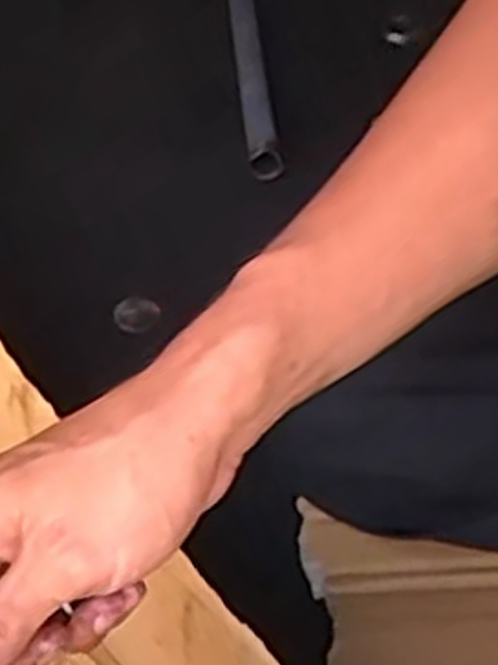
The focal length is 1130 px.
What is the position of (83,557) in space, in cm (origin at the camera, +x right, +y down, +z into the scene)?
(-5.3, 7.2, 35.3)

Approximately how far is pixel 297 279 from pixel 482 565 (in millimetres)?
332

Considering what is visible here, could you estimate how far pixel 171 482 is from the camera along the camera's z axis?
36.5 centimetres

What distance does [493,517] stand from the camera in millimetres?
600

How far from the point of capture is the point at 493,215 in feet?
1.362

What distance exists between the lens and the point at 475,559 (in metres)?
0.659

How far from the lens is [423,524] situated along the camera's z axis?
61.2cm

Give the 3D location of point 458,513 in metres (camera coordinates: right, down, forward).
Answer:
(0.112, 0.097, 0.600)

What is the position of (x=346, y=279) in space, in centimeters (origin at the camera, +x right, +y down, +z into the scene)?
(3.4, -1.8, 39.6)

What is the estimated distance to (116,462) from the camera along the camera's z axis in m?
0.363

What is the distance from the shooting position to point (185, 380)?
377 millimetres

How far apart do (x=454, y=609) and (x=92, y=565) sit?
32.7 cm

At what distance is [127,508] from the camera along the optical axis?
359mm

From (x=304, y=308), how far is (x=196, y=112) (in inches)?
34.69

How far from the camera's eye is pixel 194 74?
1239 millimetres
